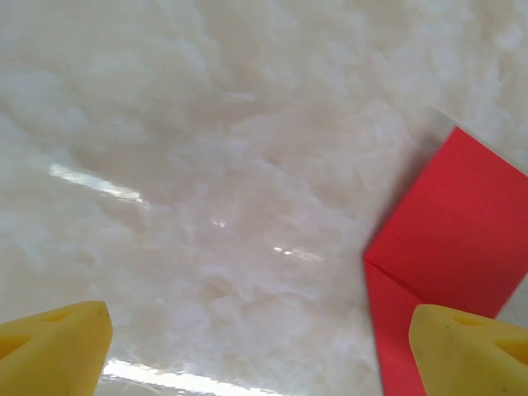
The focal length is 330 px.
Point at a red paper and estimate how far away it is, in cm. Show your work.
Position in the image: (450, 249)
Edges: (378, 355), (514, 168)
Size in pixels = √((514 − 378)² + (355 − 168)²) = 231 px
Physical size ≈ 14.8 cm
Depth = focal length × physical size ÷ size in pixels = 330 × 14.8 ÷ 231 = 21.1 cm
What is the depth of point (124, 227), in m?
0.166
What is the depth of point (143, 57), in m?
0.165
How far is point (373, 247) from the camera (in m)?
0.201
